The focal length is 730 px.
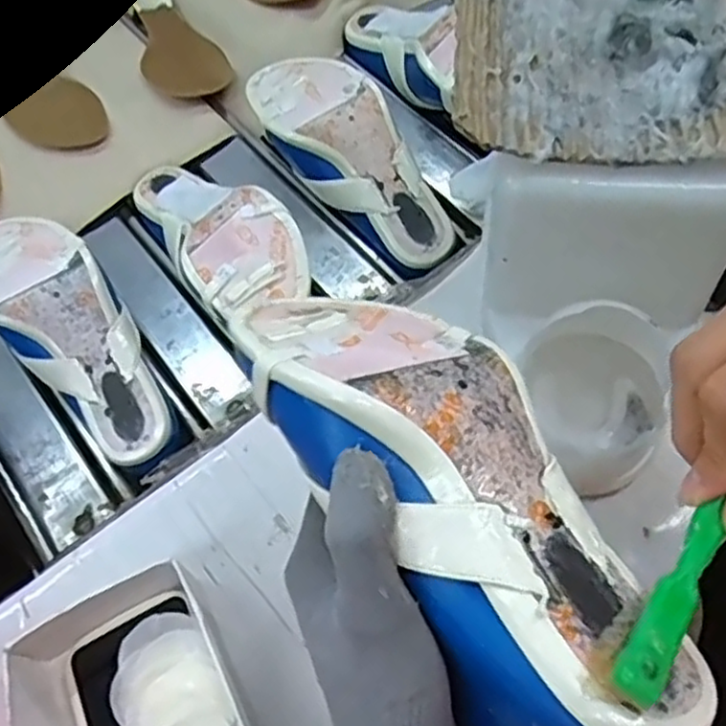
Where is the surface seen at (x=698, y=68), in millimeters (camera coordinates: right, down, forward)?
(166, -146, 363)

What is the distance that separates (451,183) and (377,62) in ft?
0.586

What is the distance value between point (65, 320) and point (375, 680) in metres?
0.380

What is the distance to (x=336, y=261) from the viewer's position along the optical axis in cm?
59.5

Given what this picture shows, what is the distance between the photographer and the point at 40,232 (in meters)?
0.559

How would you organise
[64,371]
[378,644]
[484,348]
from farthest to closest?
[64,371] > [484,348] > [378,644]

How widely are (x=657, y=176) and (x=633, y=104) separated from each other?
4.5 centimetres

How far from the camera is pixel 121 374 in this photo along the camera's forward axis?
528mm

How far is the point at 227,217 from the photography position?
543 millimetres

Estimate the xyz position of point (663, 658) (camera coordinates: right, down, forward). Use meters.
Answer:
(0.086, 0.084, 0.209)

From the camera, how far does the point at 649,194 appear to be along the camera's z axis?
0.367m

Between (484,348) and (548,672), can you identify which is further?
(484,348)

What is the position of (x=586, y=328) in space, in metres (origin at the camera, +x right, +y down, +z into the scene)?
(0.143, -0.022, 0.468)

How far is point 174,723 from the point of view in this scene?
0.386 meters

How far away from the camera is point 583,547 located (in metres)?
0.253

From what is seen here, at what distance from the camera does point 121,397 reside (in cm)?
52.4

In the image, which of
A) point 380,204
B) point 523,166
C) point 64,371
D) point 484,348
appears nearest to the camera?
point 484,348

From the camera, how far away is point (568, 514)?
10.30 inches

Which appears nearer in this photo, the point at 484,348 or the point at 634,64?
the point at 484,348

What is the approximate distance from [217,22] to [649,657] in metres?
0.749

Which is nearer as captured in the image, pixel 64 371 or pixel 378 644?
pixel 378 644

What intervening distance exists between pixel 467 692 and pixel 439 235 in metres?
0.387

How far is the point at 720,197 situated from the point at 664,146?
4.0 cm
